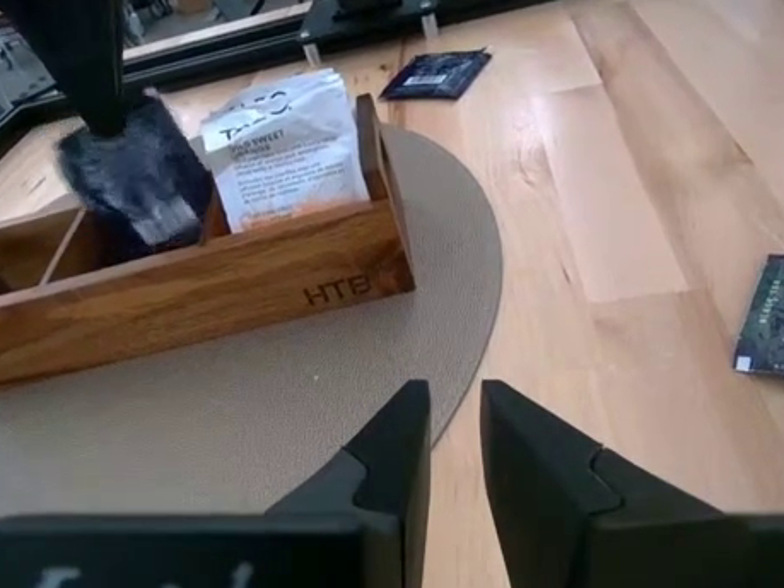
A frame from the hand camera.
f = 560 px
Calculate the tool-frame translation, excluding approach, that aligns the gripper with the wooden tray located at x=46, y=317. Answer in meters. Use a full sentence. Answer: The gripper should go 0.168 meters to the left and 0.029 meters down.
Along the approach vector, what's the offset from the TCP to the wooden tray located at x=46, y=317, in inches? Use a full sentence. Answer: The along-axis distance from the fingertips to the wooden tray located at x=46, y=317 works out to 5.1 inches.
